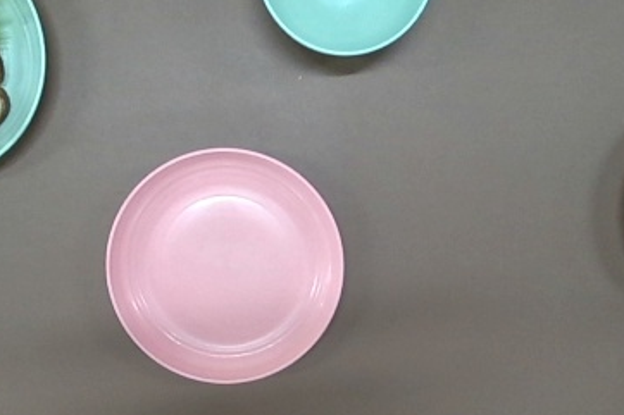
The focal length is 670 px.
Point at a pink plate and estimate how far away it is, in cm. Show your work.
Pixel: (226, 250)
Endpoints: (107, 266), (342, 266)
Size in pixels = 342 - 107 = 235 px
Actual size: about 19.6 cm
Depth = focal length * actual size / size in pixels = 670 * 19.6 / 235 = 55.9 cm
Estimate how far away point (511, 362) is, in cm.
59.5
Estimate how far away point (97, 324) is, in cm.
58.8
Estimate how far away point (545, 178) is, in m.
0.572
